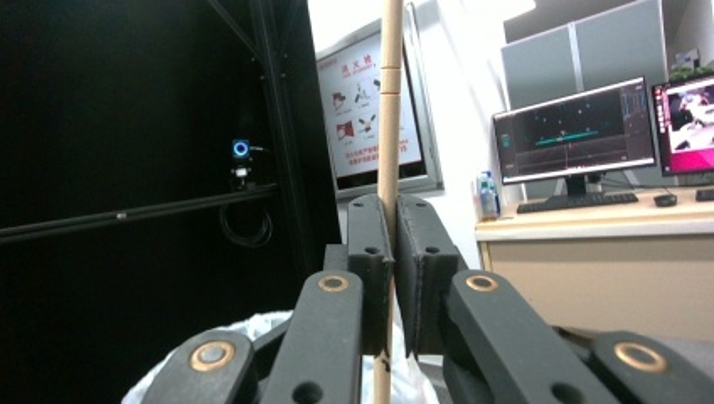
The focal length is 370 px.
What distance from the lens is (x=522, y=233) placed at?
4.588 ft

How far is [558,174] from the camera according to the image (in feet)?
5.44

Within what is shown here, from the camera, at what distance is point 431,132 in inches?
60.59

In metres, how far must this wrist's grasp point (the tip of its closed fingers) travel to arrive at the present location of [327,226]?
1.59

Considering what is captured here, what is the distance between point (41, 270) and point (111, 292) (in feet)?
0.68

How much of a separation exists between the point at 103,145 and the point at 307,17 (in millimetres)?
933

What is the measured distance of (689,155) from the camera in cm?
135.9

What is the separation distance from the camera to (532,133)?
67.03 inches

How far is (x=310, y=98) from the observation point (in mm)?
1615

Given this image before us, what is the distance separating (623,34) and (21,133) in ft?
7.83

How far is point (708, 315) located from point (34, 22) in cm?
224.4

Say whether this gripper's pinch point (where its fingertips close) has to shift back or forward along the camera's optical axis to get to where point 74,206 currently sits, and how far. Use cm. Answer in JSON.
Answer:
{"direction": "forward", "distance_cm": 103.1}

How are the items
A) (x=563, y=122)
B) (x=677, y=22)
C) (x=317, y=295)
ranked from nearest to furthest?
(x=317, y=295) → (x=563, y=122) → (x=677, y=22)

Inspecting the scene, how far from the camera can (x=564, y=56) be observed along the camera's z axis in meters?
1.84

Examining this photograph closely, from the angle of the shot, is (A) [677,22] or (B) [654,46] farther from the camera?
(A) [677,22]

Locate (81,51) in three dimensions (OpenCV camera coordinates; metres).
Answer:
(-0.900, -0.494, 1.191)

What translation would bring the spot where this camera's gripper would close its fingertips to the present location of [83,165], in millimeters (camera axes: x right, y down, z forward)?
(-889, -123, 1061)

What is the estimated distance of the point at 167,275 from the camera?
53.75 inches

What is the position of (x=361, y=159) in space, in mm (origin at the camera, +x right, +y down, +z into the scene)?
(25, -208, 1787)

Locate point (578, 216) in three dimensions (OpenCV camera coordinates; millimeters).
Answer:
(839, 55, 1373)

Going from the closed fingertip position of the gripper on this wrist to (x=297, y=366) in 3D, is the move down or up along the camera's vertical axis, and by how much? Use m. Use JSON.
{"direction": "down", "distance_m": 0.018}

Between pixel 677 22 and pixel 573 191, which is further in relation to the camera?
pixel 677 22

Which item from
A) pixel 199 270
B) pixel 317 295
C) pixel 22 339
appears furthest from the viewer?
pixel 199 270

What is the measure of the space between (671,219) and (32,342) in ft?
6.42

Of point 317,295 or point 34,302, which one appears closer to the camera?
point 317,295

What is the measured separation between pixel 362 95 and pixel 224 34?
0.66 meters

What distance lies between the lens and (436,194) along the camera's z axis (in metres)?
1.59
